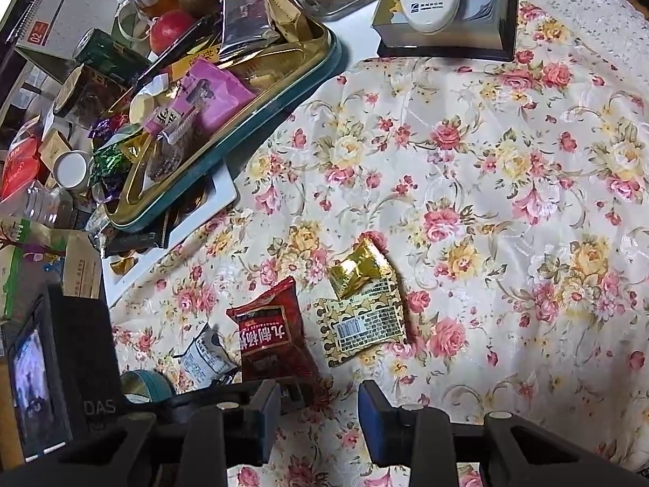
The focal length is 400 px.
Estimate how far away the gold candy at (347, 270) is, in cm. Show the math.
True span ≈ 4.6 cm
Endpoints: (329, 279), (382, 254)
Span in the image = sqrt((382 - 329)^2 + (279 - 254)^2) = 59 px
Depth = focal length * true span / span in the image = 400 * 4.6 / 59 = 31.2 cm
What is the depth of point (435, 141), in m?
0.296
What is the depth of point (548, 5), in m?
0.252
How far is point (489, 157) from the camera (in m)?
0.276
